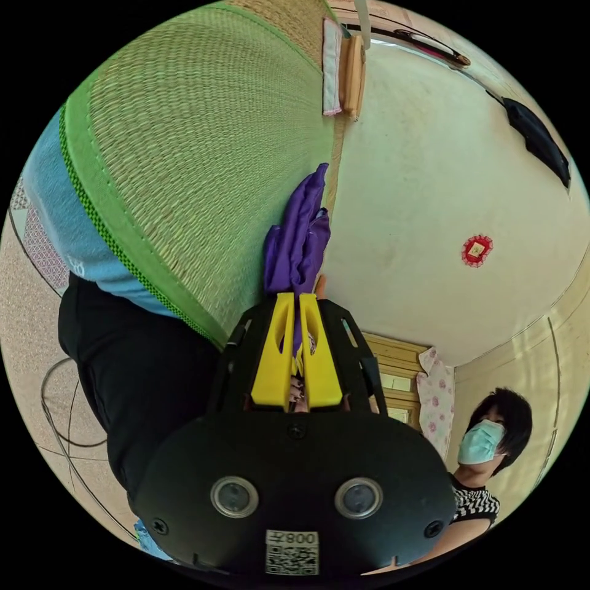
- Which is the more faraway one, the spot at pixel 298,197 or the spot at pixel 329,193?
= spot at pixel 329,193
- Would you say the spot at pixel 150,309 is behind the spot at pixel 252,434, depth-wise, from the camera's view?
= yes
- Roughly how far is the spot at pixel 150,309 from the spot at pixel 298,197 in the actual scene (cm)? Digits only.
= 39.0
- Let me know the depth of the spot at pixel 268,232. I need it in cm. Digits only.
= 33.2
